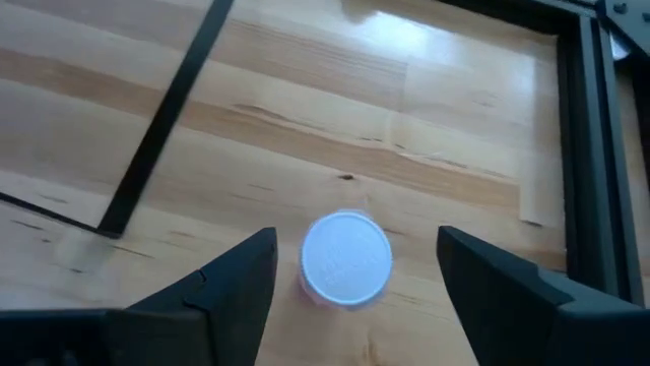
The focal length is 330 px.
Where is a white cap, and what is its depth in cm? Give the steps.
Position in the image: (345, 260)
Edge pixels: (346, 209), (346, 307)
Size in the image = 307 − 209 = 98 px
Real size ≈ 2.8 cm
Depth = focal length × real size / size in the image = 330 × 2.8 / 98 = 9.4 cm
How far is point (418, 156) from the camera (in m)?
0.19
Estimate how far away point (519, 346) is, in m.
0.07
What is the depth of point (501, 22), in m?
0.23
